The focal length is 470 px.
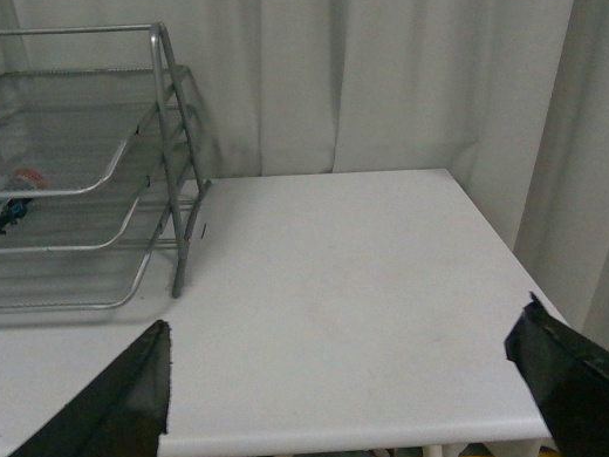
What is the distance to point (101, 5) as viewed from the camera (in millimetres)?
597

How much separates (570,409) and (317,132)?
2.179 ft

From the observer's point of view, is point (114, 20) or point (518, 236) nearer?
point (114, 20)

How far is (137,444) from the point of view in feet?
0.27

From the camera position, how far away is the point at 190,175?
2.349 ft

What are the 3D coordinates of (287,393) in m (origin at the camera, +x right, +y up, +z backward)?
(-0.015, -0.142, -0.404)

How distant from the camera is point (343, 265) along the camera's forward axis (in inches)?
22.11

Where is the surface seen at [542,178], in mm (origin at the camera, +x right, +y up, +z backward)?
(385, 81, -764)

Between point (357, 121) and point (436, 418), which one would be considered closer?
point (436, 418)

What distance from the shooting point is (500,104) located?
26.39 inches

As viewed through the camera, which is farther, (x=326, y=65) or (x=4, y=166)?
(x=326, y=65)

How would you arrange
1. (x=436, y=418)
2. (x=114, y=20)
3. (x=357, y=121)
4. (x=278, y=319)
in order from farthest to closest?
(x=357, y=121) → (x=114, y=20) → (x=278, y=319) → (x=436, y=418)

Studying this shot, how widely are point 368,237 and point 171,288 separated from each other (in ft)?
0.84

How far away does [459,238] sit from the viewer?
2.014 feet

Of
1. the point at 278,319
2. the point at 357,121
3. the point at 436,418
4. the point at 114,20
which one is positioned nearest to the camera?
the point at 436,418

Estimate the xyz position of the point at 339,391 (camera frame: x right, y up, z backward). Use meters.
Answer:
(0.030, -0.141, -0.406)

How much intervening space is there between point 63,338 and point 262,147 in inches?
15.67

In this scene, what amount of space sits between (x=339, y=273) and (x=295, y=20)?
346 millimetres

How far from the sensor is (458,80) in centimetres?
69.6

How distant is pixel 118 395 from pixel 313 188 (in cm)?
66.2

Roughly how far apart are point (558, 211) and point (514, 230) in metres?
0.10

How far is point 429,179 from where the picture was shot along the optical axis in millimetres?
756

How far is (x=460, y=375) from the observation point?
1.382ft
